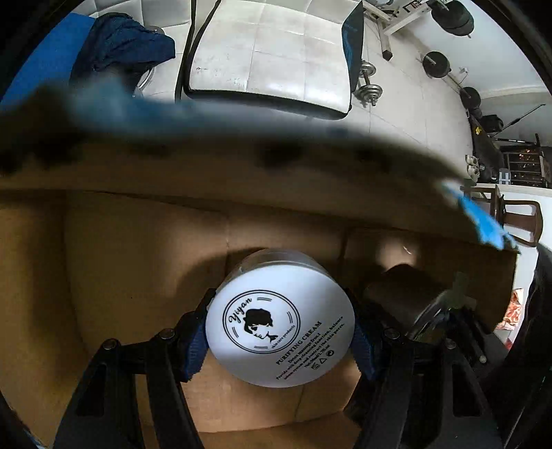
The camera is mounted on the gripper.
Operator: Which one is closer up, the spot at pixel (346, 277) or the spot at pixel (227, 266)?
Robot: spot at pixel (227, 266)
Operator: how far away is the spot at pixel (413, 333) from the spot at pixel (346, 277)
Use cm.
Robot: 6.7
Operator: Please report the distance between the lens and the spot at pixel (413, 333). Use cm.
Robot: 9.4
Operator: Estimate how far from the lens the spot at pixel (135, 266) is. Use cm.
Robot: 10.1
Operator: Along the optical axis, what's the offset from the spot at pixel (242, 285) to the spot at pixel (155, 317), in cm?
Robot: 2.4
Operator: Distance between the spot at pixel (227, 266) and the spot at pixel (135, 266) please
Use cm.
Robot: 5.6
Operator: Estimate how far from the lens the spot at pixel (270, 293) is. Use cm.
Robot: 8.5
